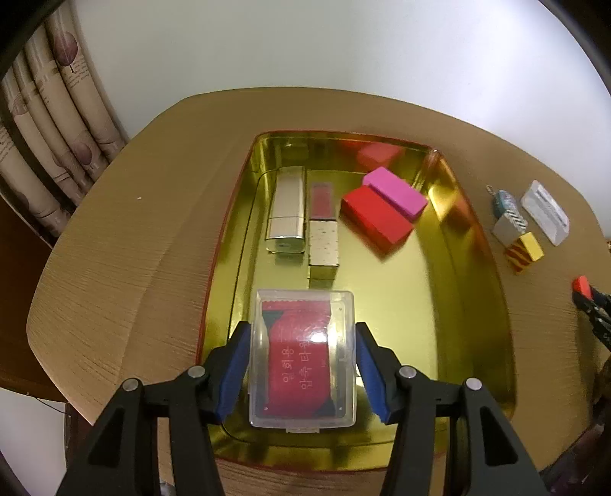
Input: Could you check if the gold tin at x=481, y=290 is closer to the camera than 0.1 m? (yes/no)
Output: no
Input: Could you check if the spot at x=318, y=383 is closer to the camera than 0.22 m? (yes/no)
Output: yes
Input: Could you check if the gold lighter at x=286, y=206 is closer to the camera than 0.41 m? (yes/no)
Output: yes
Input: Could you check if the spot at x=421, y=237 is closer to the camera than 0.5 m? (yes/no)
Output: yes
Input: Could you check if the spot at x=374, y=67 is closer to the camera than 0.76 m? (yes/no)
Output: yes
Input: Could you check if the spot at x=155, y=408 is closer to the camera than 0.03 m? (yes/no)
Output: no
